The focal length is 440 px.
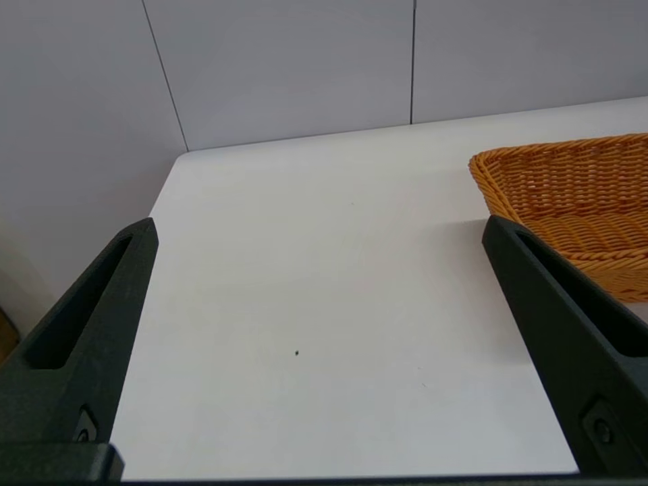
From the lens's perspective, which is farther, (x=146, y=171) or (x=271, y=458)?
(x=146, y=171)

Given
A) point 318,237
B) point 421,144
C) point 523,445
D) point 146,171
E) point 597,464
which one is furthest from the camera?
point 146,171

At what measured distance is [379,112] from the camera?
748 millimetres

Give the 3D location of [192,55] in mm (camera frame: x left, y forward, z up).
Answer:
(208, 672, 294)

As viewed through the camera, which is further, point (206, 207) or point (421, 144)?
point (421, 144)

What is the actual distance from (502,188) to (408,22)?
324 mm

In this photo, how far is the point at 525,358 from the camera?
38.3cm

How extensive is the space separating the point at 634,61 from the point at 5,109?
104.3 cm

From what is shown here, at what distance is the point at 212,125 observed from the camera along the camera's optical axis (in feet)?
2.45

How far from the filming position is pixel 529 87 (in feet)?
2.43

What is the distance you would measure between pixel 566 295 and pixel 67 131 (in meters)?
0.85

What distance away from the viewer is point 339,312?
441mm

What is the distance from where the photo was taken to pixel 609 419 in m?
0.08

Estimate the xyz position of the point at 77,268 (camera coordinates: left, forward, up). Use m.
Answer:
(0.560, 0.950, -0.059)

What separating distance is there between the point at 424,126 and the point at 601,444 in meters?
0.72

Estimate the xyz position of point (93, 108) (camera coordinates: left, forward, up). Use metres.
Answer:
(0.394, 0.717, 0.230)

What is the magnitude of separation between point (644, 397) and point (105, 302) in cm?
9.5

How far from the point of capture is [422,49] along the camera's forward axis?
68.9 cm

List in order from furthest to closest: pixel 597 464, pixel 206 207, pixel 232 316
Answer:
pixel 206 207
pixel 232 316
pixel 597 464

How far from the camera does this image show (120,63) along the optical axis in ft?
2.21

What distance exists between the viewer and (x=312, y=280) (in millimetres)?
482

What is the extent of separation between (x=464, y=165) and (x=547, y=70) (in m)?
0.24

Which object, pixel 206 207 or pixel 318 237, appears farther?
pixel 206 207
